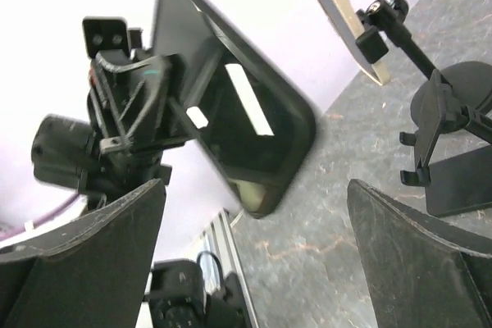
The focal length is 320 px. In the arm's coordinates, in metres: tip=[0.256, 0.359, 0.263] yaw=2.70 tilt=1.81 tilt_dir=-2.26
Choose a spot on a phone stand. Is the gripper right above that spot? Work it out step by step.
Phone stand: pixel (481, 178)
Spot straight below the gripper: (276, 201)
Gap right in the picture ≈ 0.087 m
Gap up in the picture ≈ 0.144 m
Picture right, in the arm's axes = (cos(yaw), sin(yaw)) = (cos(2.70), sin(2.70)) = (-0.904, 0.427)
Picture up, in the arm's axes = (-sin(yaw), cos(yaw)) = (-0.427, -0.904)
Move = gap right × picture right + gap up × picture up = 0.087 × (-0.904, 0.427) + 0.144 × (-0.427, -0.904) = (-0.140, -0.093) m
Target = tip + move = (0.256, 0.359) + (-0.140, -0.093) = (0.116, 0.266) m
Length of the move = √((-0.140)² + (-0.093)²) = 0.168 m
Lined up (within 0.02 m)? 0.168 ≥ 0.02, so no
